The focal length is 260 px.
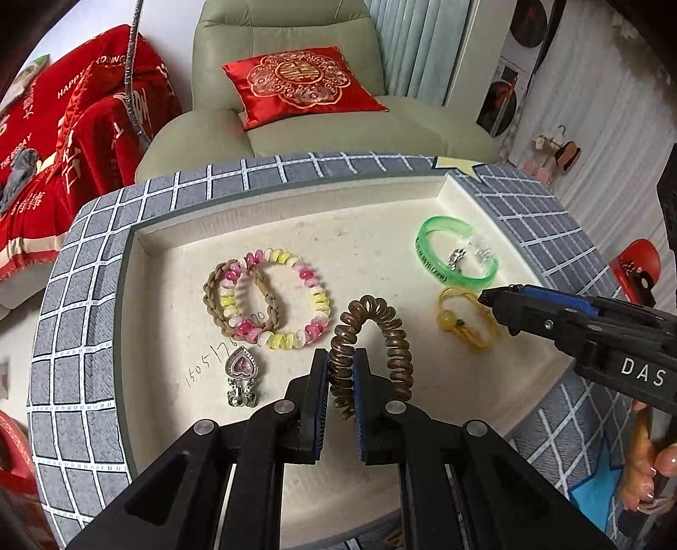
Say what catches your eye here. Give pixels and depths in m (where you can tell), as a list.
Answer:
- red blanket [51, 140]
- tray [296, 203]: 0.198 m

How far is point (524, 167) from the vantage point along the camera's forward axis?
1614 mm

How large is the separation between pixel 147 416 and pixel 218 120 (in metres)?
0.67

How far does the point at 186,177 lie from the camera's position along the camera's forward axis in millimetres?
234

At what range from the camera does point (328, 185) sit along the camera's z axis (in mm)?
197

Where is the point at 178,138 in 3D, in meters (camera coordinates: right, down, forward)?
(-0.343, -0.316, 0.402)

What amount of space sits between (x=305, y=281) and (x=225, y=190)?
14.9cm

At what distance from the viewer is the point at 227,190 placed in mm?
231

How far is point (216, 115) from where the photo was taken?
1.715 ft

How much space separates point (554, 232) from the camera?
28.1 cm

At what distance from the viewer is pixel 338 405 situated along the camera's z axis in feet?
0.38

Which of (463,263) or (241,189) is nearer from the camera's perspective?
(463,263)

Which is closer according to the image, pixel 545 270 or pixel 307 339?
pixel 307 339

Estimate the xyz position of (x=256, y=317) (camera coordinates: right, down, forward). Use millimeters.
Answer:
(-52, 17, 153)

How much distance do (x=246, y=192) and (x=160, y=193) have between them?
5.32 inches

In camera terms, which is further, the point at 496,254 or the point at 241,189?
the point at 241,189

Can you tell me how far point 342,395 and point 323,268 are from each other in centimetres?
9.5

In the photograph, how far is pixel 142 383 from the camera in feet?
0.36
